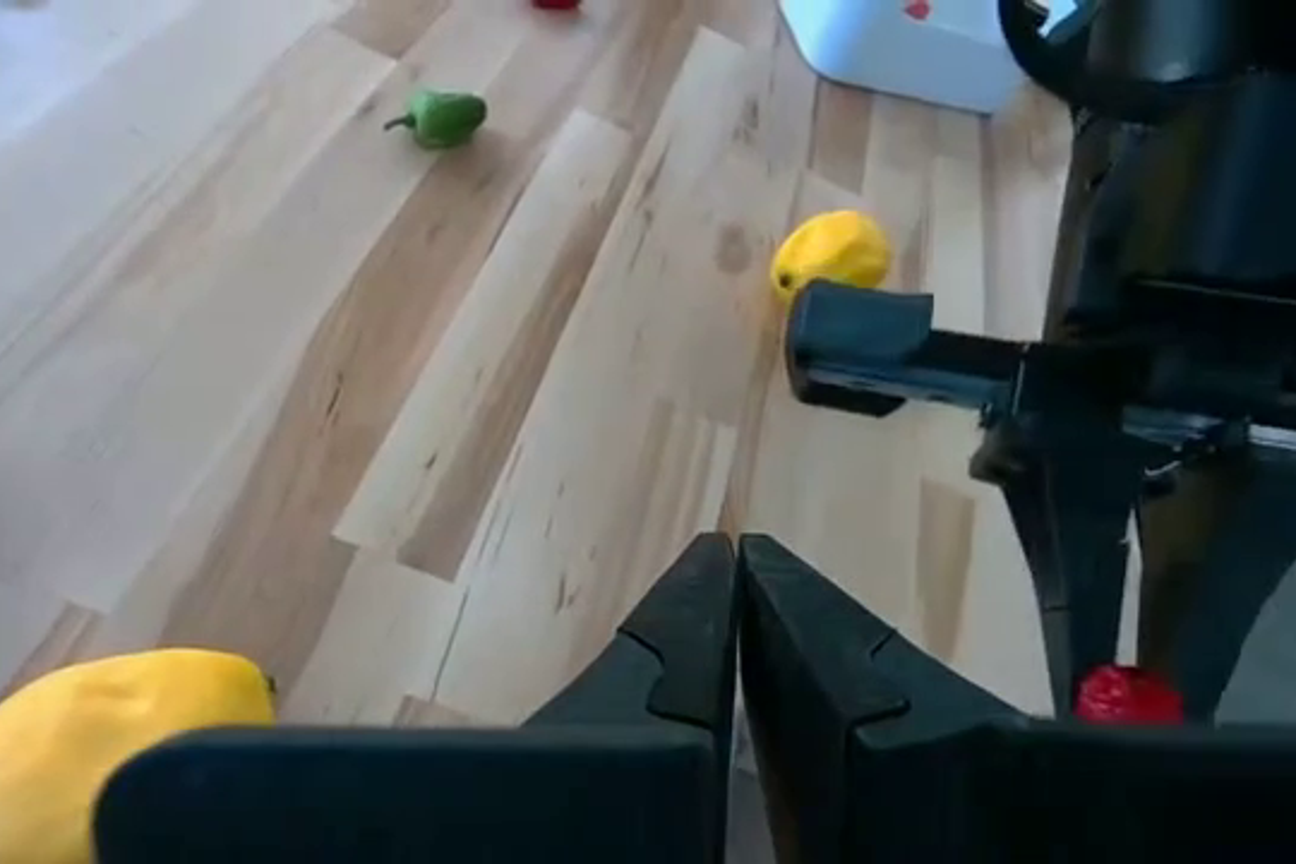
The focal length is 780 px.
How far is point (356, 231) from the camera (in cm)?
33.1
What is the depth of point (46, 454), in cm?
24.4
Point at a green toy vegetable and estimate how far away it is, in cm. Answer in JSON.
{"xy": [442, 116], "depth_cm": 36.2}
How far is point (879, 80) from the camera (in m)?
0.54
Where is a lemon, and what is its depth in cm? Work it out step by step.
Pixel: (834, 250)
Edge pixels: (774, 262), (887, 244)
Apparent span = sqrt((887 - 774)^2 + (262 - 244)^2) = 114 px
Physical span: about 5.6 cm
Distance = focal length * physical span / apparent span = 780 * 5.6 / 114 = 38.3 cm
